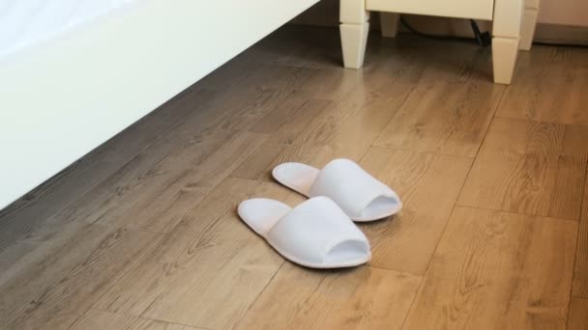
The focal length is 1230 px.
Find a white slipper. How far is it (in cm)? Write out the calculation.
Pixel: (308, 232)
Endpoints: (239, 208), (370, 253)
Apparent size = √((370 − 239)² + (253 − 208)²) = 139 px
True size ≈ 24.8 cm
Depth = focal length × true size ÷ apparent size = 1230 × 24.8 ÷ 139 = 219.5 cm
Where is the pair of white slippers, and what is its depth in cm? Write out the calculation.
Pixel: (321, 213)
Endpoints: (244, 221), (400, 202)
Apparent size = √((400 − 244)² + (221 − 202)²) = 157 px
True size ≈ 29.2 cm
Depth = focal length × true size ÷ apparent size = 1230 × 29.2 ÷ 157 = 228.8 cm
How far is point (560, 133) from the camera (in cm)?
265.1
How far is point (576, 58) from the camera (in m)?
3.150
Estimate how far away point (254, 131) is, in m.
2.719
